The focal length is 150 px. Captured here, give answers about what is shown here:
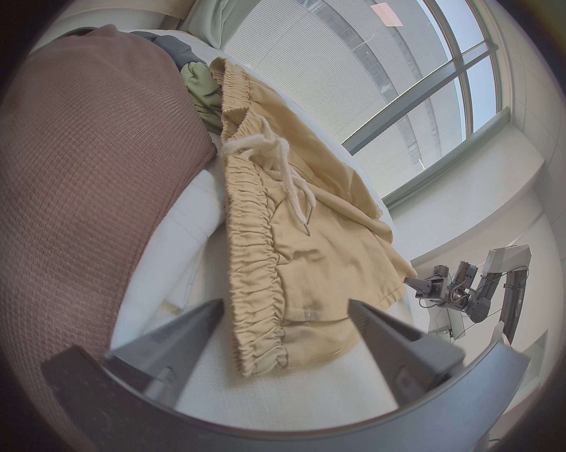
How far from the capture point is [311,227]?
16.2 cm

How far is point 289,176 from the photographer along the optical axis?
0.115 metres

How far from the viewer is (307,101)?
0.948 m

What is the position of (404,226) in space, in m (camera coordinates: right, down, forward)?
(1.571, -0.001, 1.666)

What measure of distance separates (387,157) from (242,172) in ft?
6.034

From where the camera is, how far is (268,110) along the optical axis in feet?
0.444

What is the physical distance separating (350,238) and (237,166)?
0.186m

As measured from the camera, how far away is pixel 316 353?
79 millimetres

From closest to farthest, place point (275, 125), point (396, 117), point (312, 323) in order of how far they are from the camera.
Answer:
1. point (312, 323)
2. point (275, 125)
3. point (396, 117)

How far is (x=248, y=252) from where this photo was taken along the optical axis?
80 millimetres

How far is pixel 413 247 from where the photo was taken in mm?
1537

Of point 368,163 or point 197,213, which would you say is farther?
point 368,163

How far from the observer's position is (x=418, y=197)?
1551mm

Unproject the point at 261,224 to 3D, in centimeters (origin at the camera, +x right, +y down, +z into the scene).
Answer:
(-1.4, -0.1, 9.5)

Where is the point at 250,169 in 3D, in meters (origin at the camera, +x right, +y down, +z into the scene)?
(-0.025, -0.042, 0.108)

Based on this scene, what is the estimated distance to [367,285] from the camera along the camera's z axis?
180mm

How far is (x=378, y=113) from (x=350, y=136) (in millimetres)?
355

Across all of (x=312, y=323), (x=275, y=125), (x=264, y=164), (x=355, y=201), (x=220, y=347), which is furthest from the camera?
(x=355, y=201)

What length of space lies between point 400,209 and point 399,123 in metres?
1.121

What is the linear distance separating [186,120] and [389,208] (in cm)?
226.2

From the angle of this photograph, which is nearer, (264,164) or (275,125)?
(264,164)

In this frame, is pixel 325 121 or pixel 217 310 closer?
pixel 217 310

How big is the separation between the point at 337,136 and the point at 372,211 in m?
1.260
